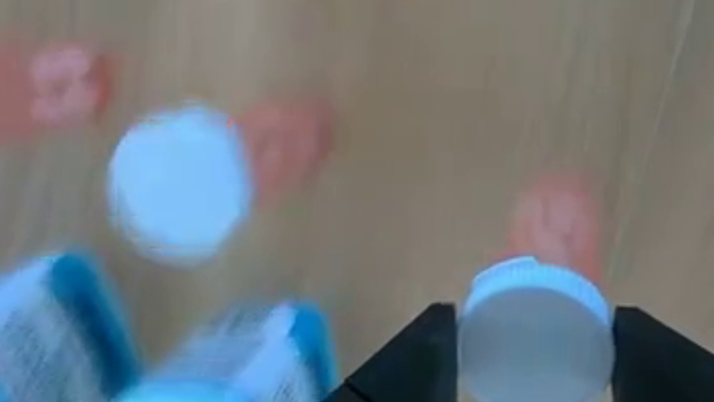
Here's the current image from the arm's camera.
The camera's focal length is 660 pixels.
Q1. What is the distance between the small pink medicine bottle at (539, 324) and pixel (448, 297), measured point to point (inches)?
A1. 3.8 inches

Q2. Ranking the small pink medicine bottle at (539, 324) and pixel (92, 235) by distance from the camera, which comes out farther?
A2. pixel (92, 235)

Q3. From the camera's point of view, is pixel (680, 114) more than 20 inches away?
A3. no

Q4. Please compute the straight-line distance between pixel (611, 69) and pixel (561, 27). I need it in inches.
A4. 0.7 inches

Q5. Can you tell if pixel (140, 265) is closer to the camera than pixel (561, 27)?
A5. no

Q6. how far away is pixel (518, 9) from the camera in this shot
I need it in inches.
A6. 6.5 inches

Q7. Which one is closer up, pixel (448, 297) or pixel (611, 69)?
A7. pixel (611, 69)

